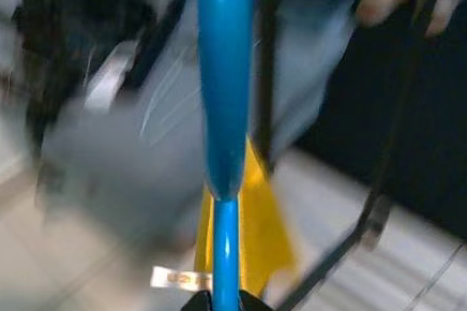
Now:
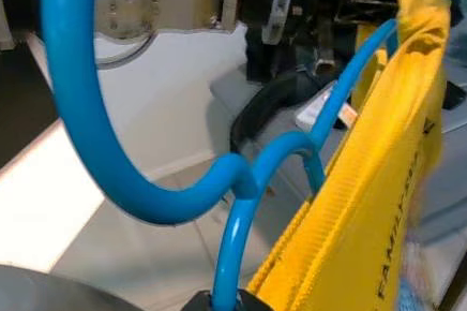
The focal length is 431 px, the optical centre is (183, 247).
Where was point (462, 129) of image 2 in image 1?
hidden
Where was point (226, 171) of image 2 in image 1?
moved
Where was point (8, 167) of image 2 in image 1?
out of view
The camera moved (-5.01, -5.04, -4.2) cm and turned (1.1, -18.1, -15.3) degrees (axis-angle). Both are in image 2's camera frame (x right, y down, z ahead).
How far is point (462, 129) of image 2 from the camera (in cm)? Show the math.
In image 1: hidden, so can't triangulate
Depth by eye ≈ 72.9 cm
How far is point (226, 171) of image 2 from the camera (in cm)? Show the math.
In image 1: it moved, so can't triangulate
Depth by eye ≈ 8.6 cm
